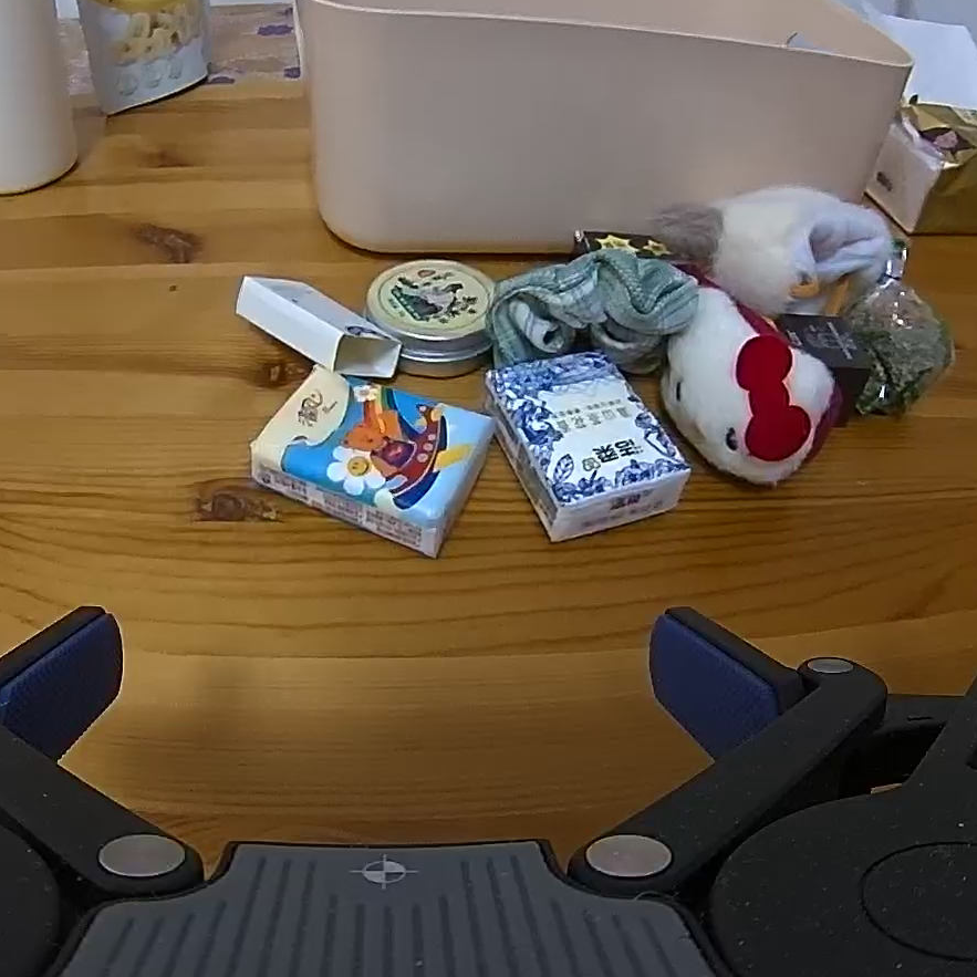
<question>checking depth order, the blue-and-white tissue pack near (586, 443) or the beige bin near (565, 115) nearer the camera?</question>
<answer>the blue-and-white tissue pack</answer>
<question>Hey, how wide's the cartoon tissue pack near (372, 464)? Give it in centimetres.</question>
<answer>Looks like 6.5 cm.</answer>
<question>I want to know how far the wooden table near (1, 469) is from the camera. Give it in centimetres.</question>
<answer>Somewhere near 27.0 cm.</answer>
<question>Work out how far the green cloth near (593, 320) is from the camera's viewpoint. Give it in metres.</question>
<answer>Looks like 0.267 m.</answer>
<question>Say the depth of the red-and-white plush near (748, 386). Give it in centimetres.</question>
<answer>Estimated at 24.5 cm.</answer>
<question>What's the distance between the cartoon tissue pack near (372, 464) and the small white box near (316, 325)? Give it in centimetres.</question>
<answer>I get 6.0 cm.</answer>
